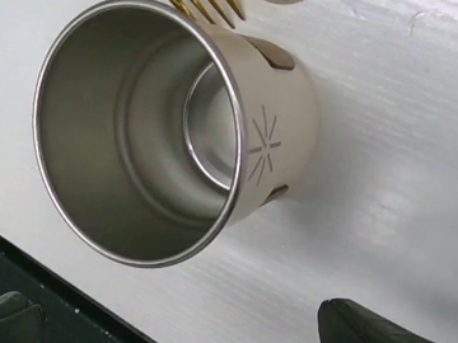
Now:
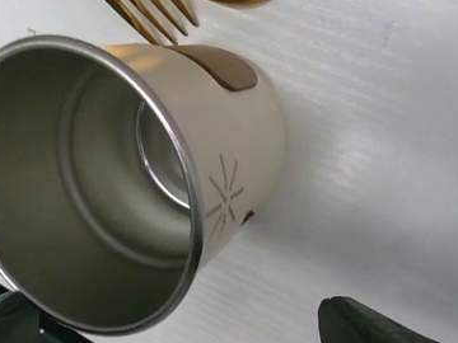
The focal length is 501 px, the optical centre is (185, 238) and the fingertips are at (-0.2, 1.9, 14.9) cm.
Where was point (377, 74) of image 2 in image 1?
[401, 60]
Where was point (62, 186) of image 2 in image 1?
[116, 149]
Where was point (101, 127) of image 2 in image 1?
[154, 103]
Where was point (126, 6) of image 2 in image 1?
[184, 3]
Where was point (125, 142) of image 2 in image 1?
[173, 121]
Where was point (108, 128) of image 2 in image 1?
[160, 105]
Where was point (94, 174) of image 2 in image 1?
[144, 144]
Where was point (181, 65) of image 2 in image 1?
[236, 39]
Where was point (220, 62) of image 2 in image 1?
[266, 45]
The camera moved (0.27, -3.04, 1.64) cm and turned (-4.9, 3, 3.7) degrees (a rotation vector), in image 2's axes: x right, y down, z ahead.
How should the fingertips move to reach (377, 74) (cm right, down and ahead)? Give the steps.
In image 1: (401, 60)
Lens distortion: small
With the camera's turn undone = (401, 60) rotated by (4.9, -3, -3.7) degrees = (364, 1)
Parallax in y = 1 - 74 = -73 px
Pixels from centre = 1 - 238 = -237 px
Depth = (focal length * move down - pixels from centre * move ahead) / parallax = (501 * (-3.04) - (-237) * 1.64) / (-73) = (-1523.04 - (-388.68)) / (-73) = -1134.36 / (-73) = 15.5 cm
Right of the camera = (x - centre x) * depth / focal length = (377 - 185) * 15.5 / 501 = 5.9 cm
Down from the camera = (y - centre y) * depth / focal length = (74 - 238) * 15.5 / 501 = -5.1 cm
Offset = (right, down, depth) - fingertips = (5.9, -5.1, 15.5) - (-0.2, 1.9, 14.9) = (6.1, -7.0, 0.6) cm
Between the fingers? no
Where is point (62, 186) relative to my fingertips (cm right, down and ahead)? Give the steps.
In image 1: (116, 149)
Lens distortion: small
With the camera's turn undone = (116, 149) rotated by (4.9, -3, -3.7) degrees = (80, 109)
Parallax in y = 109 - 186 = -77 px
Pixels from centre = 109 - 238 = -129 px
Depth = (focal length * move down - pixels from centre * move ahead) / parallax = (501 * (-3.04) - (-129) * 1.64) / (-77) = (-1523.04 - (-211.56)) / (-77) = -1311.48 / (-77) = 17.0 cm
Right of the camera = (x - centre x) * depth / focal length = (62 - 185) * 17.0 / 501 = -4.2 cm
Down from the camera = (y - centre y) * depth / focal length = (186 - 238) * 17.0 / 501 = -1.8 cm
Offset = (right, down, depth) - fingertips = (-4.2, -1.8, 17.0) - (-0.2, 1.9, 14.9) = (-4.0, -3.7, 2.1) cm
Between the fingers? no
